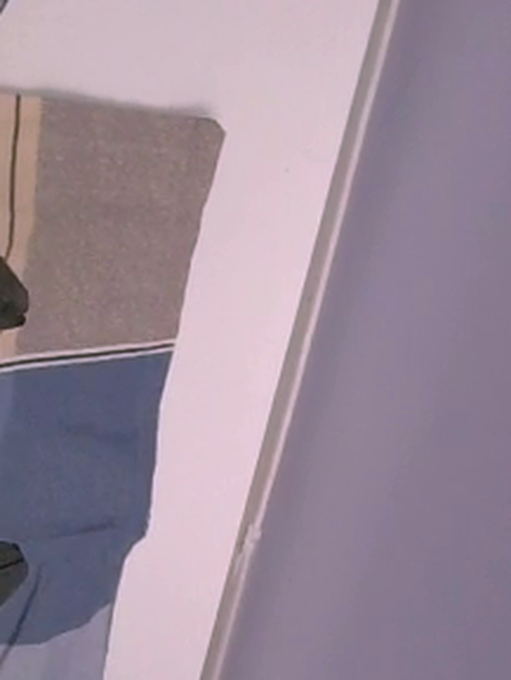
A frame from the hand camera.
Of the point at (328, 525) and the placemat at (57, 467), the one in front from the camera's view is the placemat at (57, 467).
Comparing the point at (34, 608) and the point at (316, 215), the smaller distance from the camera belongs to the point at (34, 608).
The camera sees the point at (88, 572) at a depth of 63 centimetres.
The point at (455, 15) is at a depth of 67 centimetres.
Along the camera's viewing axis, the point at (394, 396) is 70 centimetres out.
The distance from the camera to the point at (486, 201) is 65 centimetres.
